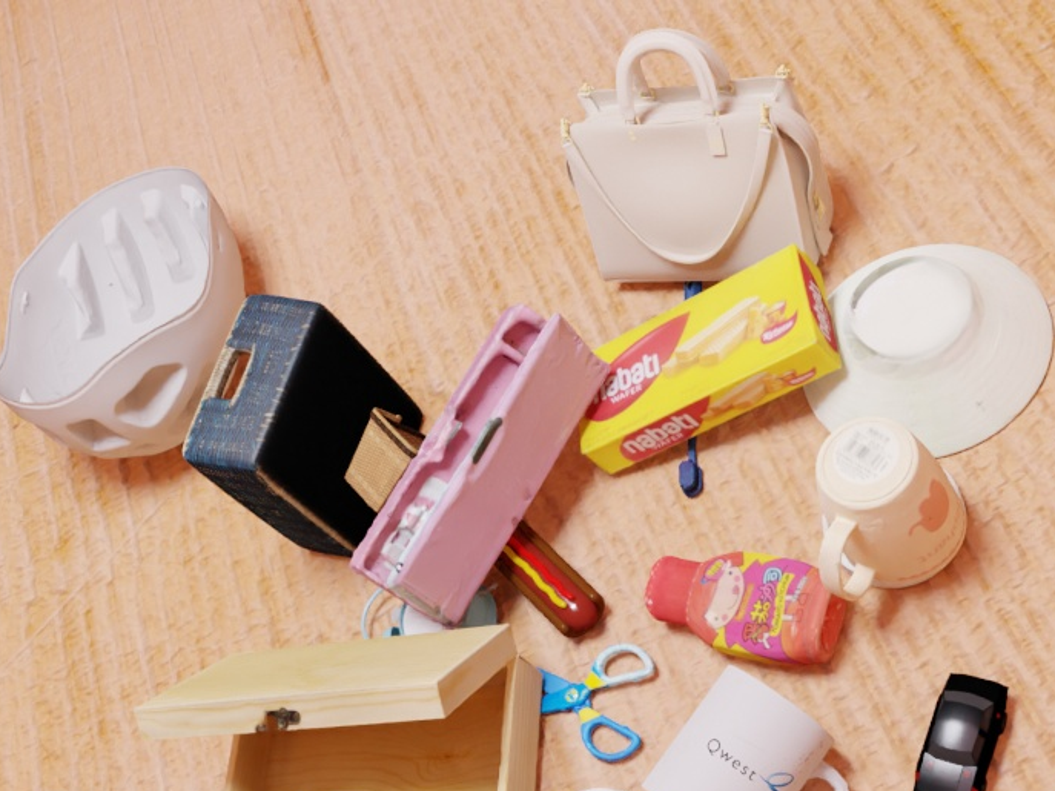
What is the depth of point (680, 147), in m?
0.990
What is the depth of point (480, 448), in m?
0.973
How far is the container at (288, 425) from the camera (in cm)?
110.5
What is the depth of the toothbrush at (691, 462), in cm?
107.5
